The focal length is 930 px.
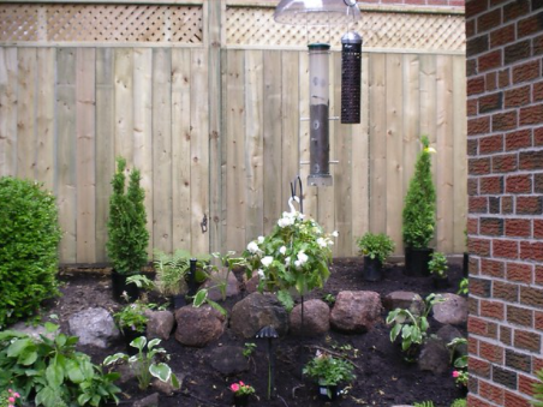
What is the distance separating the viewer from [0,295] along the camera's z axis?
269 inches

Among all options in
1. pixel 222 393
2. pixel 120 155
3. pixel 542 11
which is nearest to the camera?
pixel 542 11

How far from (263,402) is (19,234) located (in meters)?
2.26

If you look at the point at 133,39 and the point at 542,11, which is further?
the point at 133,39

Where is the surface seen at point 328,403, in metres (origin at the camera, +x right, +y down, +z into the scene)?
(0.39, 1.38, 6.33)

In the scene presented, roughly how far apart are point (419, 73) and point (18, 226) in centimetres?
405

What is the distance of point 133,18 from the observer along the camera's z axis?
8394mm

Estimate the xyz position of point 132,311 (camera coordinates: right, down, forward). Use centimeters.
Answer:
(-103, 80, 681)

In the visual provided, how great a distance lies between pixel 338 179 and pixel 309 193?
12.5 inches

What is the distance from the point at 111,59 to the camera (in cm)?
827

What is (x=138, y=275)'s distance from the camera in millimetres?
7416

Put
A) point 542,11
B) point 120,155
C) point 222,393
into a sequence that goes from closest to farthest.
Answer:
point 542,11 → point 222,393 → point 120,155

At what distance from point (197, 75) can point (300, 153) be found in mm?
1174

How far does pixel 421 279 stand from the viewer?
8.19 m

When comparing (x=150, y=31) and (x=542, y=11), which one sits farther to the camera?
(x=150, y=31)

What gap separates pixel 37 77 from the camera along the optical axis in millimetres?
8183

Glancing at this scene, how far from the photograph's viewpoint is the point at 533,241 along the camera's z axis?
3431 mm

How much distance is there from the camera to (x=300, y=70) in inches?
338

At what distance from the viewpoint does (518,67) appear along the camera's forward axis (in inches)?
140

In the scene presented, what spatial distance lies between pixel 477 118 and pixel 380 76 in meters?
5.04

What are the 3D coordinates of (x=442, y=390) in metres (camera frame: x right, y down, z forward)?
(1.22, 1.33, 6.58)

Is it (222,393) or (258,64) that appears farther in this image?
(258,64)

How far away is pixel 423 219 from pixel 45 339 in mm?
3629
